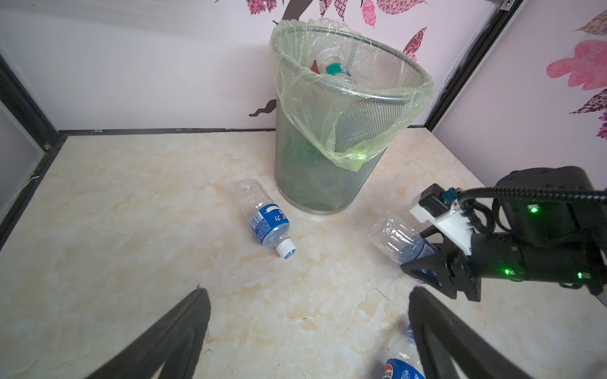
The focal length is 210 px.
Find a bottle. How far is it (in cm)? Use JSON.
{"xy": [264, 216], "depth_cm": 37.5}
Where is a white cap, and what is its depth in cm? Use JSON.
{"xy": [285, 249], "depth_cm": 36.5}
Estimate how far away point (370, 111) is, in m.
0.266
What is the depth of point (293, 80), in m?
0.276
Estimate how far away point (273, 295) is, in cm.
35.5
